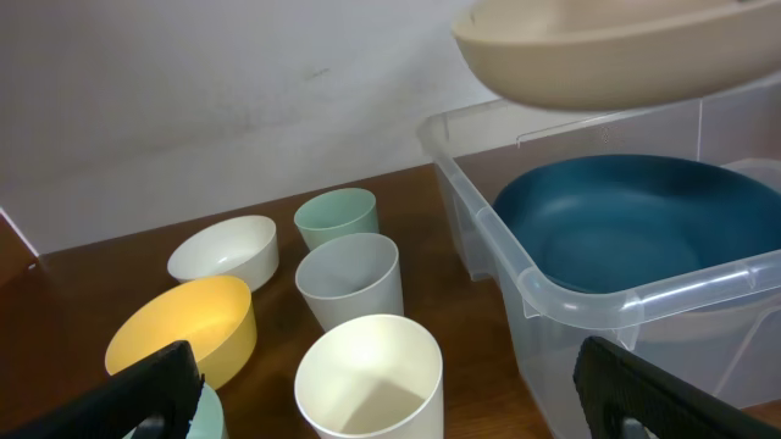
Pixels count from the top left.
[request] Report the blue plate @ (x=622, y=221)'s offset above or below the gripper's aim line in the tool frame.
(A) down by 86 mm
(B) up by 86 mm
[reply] A
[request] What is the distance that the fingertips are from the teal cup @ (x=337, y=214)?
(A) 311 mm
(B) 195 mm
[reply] A
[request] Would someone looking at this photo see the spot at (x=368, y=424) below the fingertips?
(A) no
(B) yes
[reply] B
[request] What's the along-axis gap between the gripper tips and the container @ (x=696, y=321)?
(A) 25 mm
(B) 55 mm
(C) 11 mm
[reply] B
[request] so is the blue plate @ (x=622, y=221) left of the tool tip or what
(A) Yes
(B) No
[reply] B
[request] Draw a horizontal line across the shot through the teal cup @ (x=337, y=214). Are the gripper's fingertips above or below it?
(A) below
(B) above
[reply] A
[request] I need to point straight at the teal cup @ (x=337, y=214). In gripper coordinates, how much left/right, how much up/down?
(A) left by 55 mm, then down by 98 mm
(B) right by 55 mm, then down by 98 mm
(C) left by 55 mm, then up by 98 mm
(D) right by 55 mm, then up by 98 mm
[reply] A
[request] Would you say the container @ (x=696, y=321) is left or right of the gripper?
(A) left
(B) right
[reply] B
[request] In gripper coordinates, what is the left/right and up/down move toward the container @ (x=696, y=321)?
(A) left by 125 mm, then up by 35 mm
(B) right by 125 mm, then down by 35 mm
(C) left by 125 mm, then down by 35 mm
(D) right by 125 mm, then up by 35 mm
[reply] B
